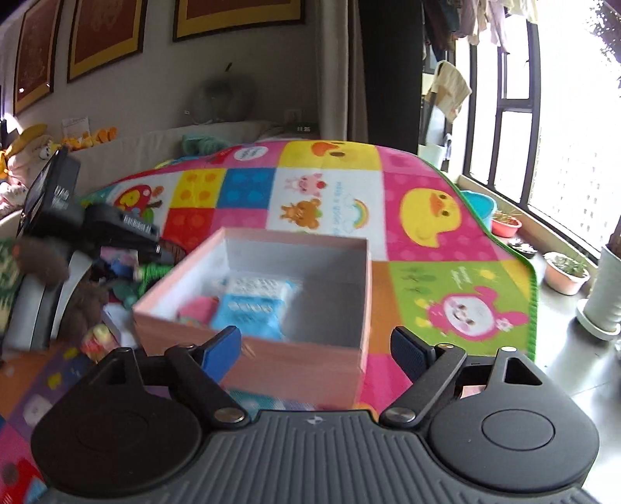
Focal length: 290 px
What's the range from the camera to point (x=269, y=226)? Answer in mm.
Approx. 484 millimeters

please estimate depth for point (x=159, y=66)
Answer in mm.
Approx. 1121 millimeters

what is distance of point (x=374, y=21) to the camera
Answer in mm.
Approx. 722 millimeters

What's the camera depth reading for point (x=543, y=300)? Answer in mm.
Approx. 1245 millimeters

